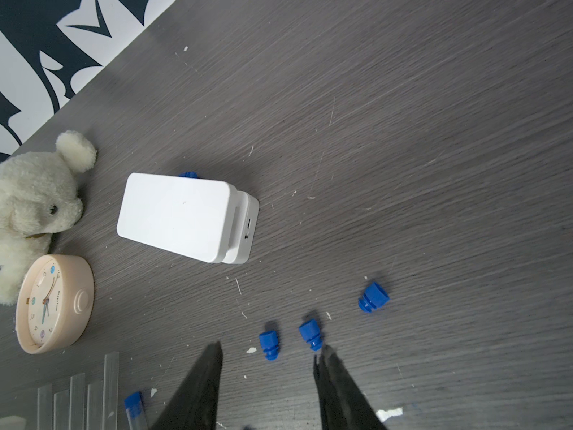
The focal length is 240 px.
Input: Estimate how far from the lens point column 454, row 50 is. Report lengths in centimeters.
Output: 20.7
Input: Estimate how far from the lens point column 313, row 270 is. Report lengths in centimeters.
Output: 22.1
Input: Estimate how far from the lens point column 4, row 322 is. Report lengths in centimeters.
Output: 41.6
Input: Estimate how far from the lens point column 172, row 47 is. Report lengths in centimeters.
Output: 38.0
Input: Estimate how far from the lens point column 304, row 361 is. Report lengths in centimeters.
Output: 21.1
